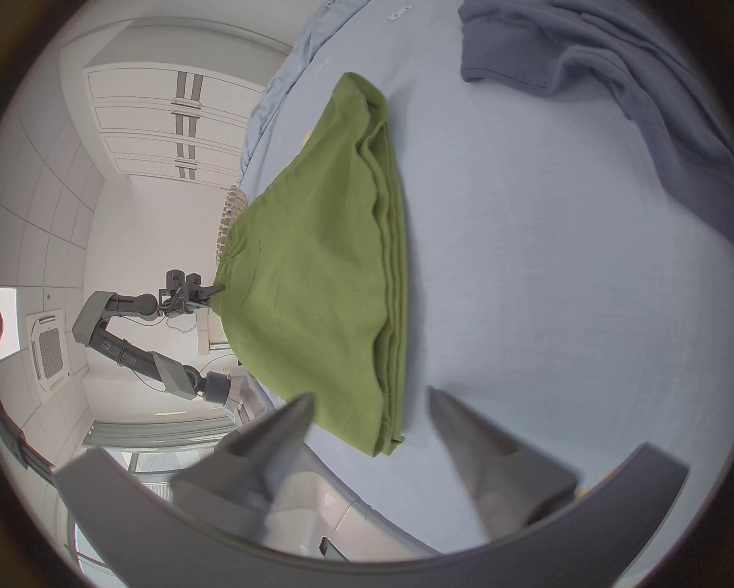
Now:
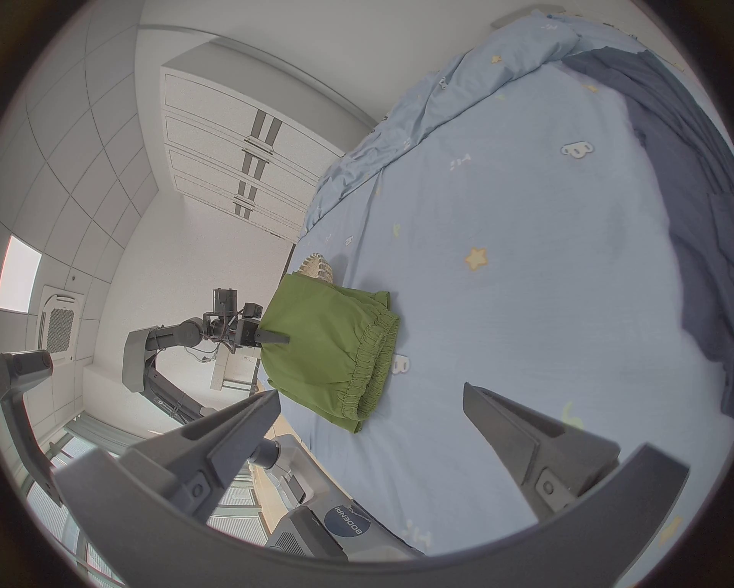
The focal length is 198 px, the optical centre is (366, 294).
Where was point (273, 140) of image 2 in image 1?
[199, 95]
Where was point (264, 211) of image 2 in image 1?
[207, 167]
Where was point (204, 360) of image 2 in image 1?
[187, 330]
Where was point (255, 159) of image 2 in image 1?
[185, 118]
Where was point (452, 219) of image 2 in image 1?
[303, 116]
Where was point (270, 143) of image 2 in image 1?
[196, 98]
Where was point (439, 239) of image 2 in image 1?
[294, 136]
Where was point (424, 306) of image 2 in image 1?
hidden
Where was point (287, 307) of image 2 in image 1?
moved
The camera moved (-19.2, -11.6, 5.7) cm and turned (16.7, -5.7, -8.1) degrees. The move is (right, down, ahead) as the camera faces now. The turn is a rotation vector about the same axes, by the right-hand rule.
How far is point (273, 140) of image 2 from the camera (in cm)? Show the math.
In image 1: (199, 95)
Lens distortion: too large to triangulate
Depth ≈ 108.6 cm
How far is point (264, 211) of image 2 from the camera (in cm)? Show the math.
In image 1: (207, 167)
Lens distortion: too large to triangulate
Depth ≈ 192.1 cm
